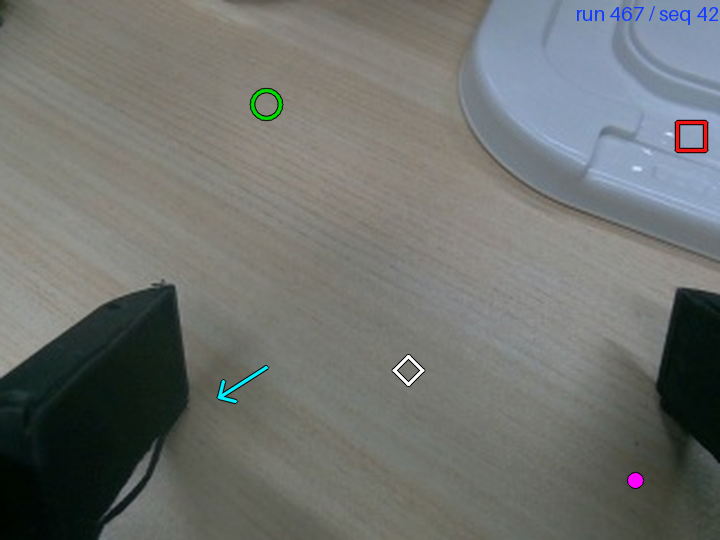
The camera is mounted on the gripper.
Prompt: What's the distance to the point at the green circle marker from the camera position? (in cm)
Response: 13.1

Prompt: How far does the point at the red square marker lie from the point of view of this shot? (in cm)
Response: 11.2

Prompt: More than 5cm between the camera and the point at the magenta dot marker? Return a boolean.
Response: true

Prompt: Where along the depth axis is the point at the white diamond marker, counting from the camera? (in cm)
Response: 9.8

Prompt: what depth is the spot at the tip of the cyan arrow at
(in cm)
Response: 9.7

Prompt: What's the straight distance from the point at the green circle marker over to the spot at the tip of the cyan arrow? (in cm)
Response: 7.7

